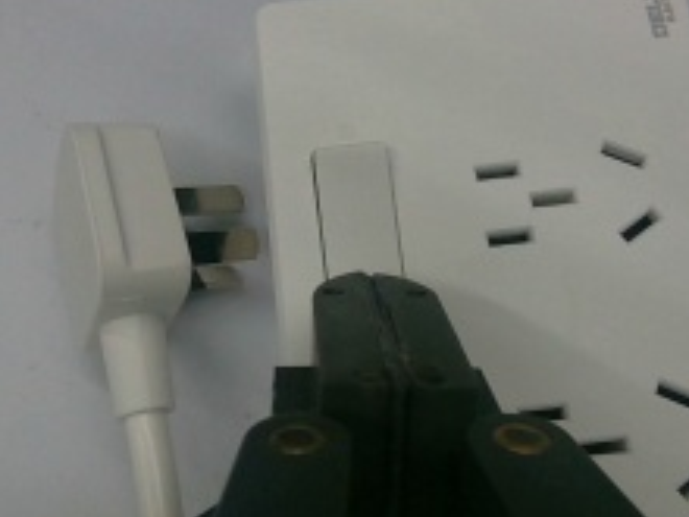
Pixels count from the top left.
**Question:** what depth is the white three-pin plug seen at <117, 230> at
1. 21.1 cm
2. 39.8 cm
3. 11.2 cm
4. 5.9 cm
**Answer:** 3

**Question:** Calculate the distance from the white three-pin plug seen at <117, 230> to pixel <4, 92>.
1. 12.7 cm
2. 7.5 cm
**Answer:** 2

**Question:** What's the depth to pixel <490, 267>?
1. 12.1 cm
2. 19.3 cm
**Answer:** 1

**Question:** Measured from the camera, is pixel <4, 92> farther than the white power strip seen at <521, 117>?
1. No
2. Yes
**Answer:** 2

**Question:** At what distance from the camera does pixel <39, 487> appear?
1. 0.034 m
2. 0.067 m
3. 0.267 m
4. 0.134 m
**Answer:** 4

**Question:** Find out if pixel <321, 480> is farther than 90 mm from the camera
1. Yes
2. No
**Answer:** 2

